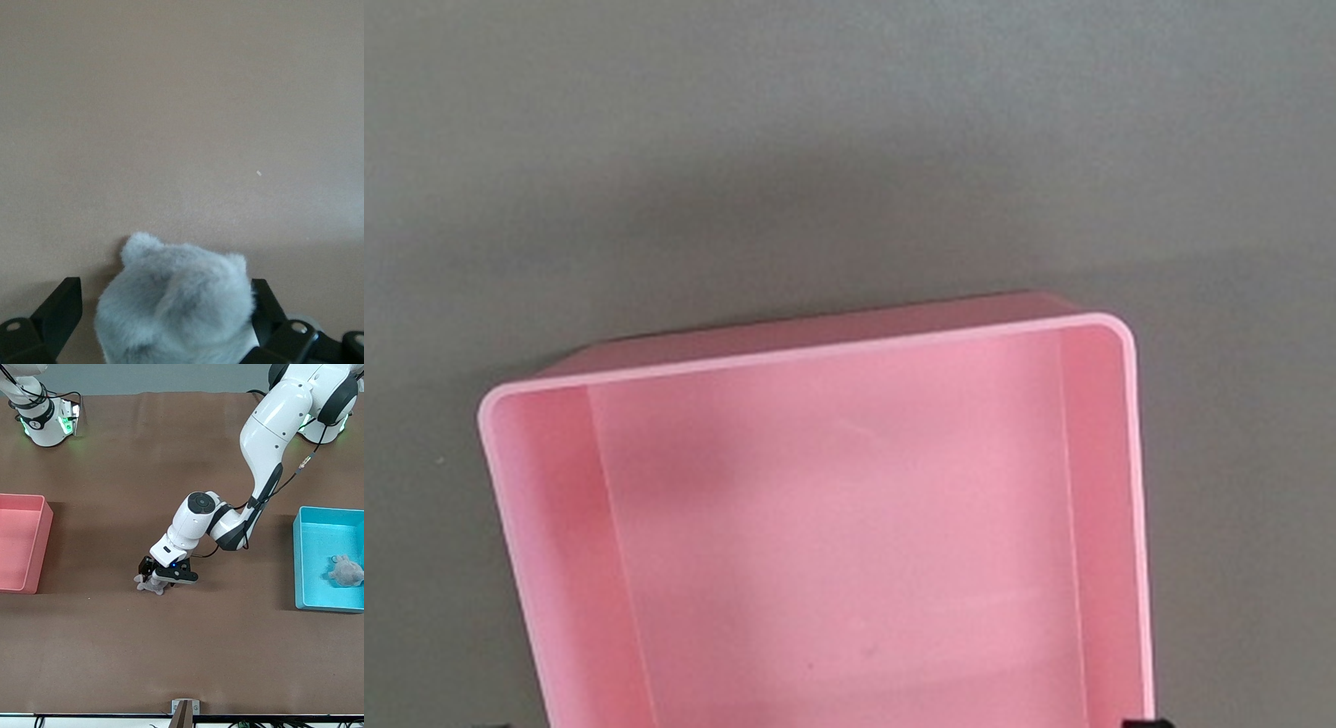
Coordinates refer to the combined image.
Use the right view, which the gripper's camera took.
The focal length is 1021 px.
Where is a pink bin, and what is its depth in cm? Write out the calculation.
Position in the image: (1105, 523)
Opposite edges: (539, 674), (1149, 640)
Size in pixels = √((1149 − 539)² + (674 − 640)²) = 611 px
True size ≈ 24.3 cm
Depth = focal length × true size ÷ size in pixels = 1021 × 24.3 ÷ 611 = 40.6 cm
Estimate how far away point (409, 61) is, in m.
0.431
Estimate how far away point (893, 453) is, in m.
0.480
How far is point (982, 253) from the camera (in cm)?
45.6
